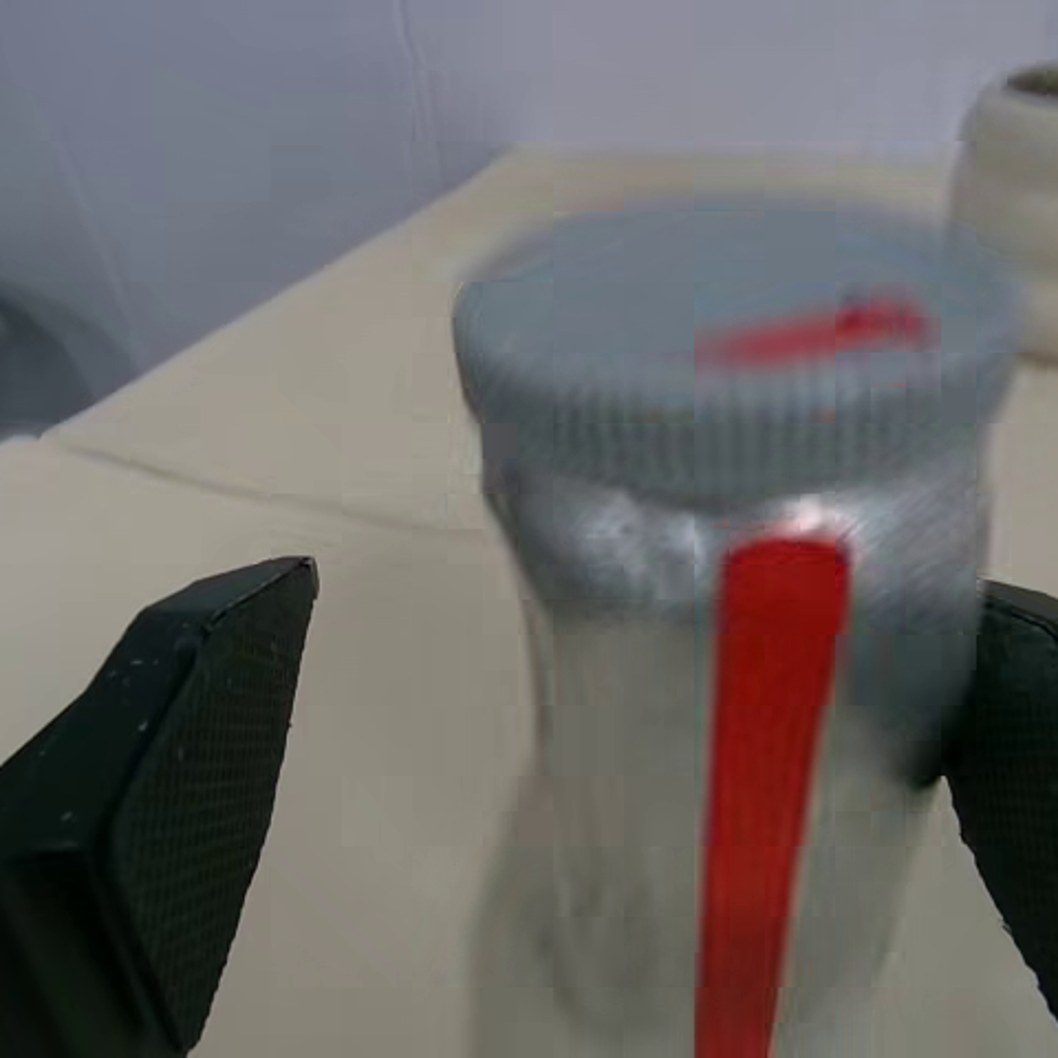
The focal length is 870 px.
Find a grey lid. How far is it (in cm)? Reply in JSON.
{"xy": [624, 358], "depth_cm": 6.3}
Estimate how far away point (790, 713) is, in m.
0.067
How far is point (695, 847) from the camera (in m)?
0.076
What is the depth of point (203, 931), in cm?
7.0
